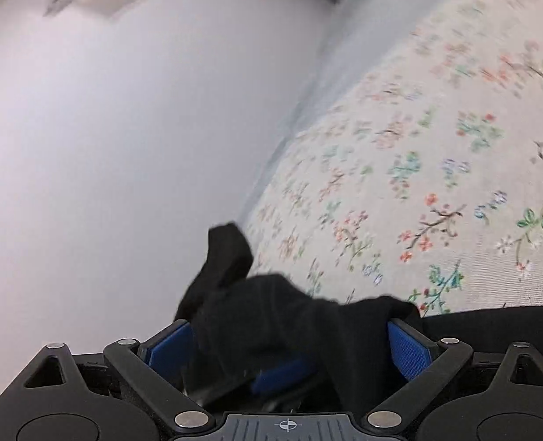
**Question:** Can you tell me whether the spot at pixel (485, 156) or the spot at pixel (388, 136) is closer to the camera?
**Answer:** spot at pixel (485, 156)

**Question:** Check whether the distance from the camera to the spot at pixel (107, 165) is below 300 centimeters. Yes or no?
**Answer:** Yes

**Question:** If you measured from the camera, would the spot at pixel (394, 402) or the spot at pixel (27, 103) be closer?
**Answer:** spot at pixel (394, 402)

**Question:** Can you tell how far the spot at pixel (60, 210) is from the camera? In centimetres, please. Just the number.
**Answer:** 118.1

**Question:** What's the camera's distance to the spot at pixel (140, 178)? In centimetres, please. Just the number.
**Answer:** 132.7

